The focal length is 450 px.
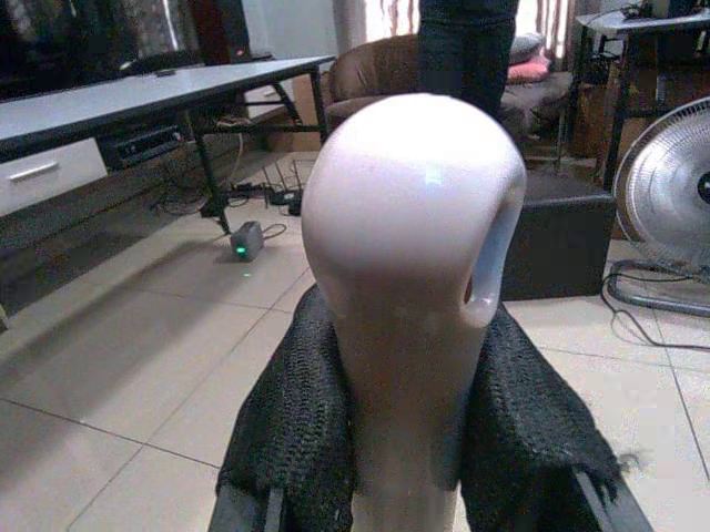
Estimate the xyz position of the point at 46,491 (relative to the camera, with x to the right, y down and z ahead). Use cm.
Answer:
(-56.9, 40.7, 81.9)

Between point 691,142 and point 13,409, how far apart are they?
162.7cm

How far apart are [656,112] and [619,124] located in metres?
0.079

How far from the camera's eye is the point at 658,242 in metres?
1.074

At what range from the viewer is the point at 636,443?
0.790 metres

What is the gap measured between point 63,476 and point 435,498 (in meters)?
1.014

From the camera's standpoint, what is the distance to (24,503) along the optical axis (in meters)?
0.804

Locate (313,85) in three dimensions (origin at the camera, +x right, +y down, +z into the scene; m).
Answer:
(-0.130, -0.523, 1.291)

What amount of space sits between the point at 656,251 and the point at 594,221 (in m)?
0.180

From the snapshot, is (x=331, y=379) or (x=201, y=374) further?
(x=201, y=374)

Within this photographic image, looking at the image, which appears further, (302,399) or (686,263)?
(686,263)

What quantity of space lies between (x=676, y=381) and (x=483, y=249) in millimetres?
1054

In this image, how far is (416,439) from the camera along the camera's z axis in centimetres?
6.7

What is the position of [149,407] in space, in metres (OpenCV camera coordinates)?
(-0.452, 0.301, 0.971)

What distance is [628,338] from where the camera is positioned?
3.269 ft

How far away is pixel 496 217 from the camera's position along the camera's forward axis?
0.203 ft

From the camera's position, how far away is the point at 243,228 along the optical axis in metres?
1.539

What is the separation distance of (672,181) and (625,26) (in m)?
0.388

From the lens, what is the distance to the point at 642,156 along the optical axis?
1.057m

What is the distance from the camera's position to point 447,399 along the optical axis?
6.3 centimetres

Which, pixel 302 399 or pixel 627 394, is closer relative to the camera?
pixel 302 399
